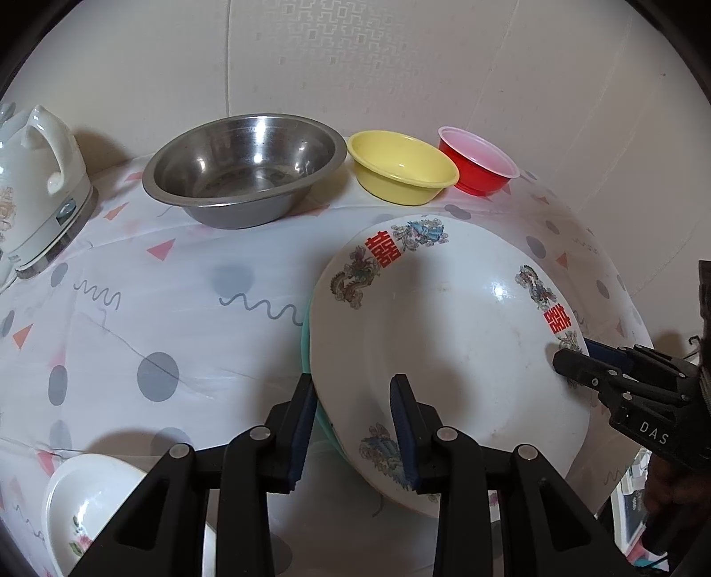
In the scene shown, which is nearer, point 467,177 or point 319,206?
point 319,206

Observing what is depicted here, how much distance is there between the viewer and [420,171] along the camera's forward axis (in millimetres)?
280

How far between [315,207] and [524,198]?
0.322 metres

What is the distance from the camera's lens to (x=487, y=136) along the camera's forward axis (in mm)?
388

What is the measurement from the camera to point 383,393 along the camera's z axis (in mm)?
130

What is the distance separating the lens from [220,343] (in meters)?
0.151

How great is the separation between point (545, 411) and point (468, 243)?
0.136 meters

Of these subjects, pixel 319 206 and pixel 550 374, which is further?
pixel 319 206

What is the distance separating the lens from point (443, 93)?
30.6cm

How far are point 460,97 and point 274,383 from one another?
0.469m

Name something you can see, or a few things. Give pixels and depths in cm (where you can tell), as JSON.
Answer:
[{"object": "yellow bowl", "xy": [402, 167], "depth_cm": 28.6}, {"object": "steel bowl", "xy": [245, 169], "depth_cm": 24.3}, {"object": "small white flowered bowl", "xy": [93, 506]}, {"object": "white electric kettle", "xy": [33, 178]}, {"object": "red bowl", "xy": [478, 160]}, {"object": "teal plate", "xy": [305, 351]}]

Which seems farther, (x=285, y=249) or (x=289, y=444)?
(x=285, y=249)

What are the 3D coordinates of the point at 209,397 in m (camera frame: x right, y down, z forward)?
(-0.081, 0.050, 0.134)

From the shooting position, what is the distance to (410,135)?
0.366m

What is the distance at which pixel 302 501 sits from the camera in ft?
0.374

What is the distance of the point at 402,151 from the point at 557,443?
0.321 m

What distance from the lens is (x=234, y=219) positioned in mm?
182

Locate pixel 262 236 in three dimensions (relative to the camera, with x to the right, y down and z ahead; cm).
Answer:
(-7.0, -5.7, 19.9)
